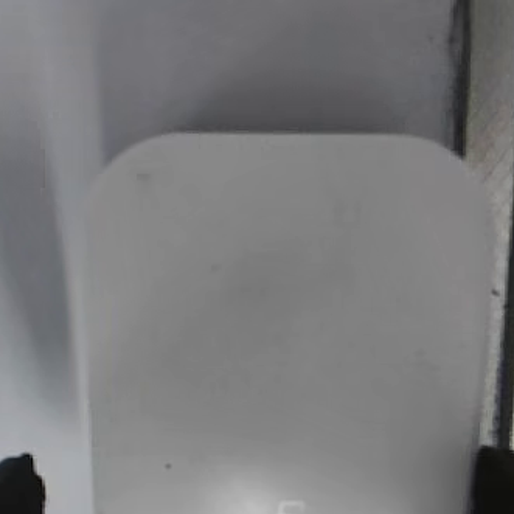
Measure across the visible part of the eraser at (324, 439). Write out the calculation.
Real span: about 6.4 cm
Edge pixels: (92, 439), (477, 439)
Span in pixels = 477 - 92 = 385 px
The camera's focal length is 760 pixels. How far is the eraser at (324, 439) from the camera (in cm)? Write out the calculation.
Distance = focal length * real span / span in pixels = 760 * 6.4 / 385 = 12.6 cm
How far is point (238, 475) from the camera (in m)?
0.127
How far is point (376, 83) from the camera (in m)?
0.138
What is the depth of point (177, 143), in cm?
11.7
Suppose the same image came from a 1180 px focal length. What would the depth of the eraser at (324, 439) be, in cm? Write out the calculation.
Distance = focal length * real span / span in pixels = 1180 * 6.4 / 385 = 19.6 cm
